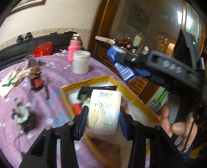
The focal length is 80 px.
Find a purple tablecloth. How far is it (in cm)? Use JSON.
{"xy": [54, 80], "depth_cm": 31.0}
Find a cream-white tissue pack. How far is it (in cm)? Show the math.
Position in the image: (104, 110)
Edges: (89, 109), (119, 113)
Size in the image = √((119 - 89)² + (113 - 109)²) = 30 px
Physical size ≈ 4.3 cm
Depth = focal length × physical size / size in the image = 80 × 4.3 / 30 = 11.5 cm
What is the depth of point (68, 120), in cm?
19.8
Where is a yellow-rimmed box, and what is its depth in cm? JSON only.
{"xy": [136, 98], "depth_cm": 30.1}
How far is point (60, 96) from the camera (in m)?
0.258
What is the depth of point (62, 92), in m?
0.234
